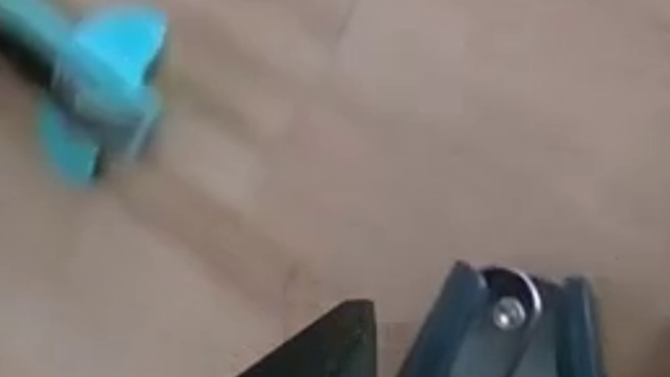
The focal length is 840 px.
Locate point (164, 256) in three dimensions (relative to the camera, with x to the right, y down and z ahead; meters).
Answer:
(-0.027, 0.011, 0.144)

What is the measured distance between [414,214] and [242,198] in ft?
0.097

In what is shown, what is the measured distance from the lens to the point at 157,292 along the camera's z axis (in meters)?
0.144

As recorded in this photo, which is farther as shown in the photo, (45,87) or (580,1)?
(45,87)

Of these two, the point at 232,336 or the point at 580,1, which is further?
the point at 232,336

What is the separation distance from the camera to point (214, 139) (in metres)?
0.140

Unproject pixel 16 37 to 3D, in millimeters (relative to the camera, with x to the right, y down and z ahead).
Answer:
(-53, -25, 152)

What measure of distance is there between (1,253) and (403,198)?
0.079 metres

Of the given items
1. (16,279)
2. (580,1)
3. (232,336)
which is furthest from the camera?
(16,279)

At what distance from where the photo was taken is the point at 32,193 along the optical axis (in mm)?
157

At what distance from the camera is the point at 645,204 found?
10.7 centimetres

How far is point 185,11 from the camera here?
5.61 inches

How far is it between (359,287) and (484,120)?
3.1cm

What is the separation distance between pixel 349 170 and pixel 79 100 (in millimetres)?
49

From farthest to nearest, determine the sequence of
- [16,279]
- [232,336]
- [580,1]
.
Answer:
[16,279], [232,336], [580,1]

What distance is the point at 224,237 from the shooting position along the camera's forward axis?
5.45 inches

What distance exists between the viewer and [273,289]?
5.27 inches

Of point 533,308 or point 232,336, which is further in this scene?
point 232,336

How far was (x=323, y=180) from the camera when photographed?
0.130 meters

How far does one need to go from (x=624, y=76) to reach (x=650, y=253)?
2.4cm

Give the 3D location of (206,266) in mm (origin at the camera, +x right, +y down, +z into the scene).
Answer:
(-20, 13, 140)

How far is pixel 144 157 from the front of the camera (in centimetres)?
14.6

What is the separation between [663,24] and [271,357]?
0.216ft
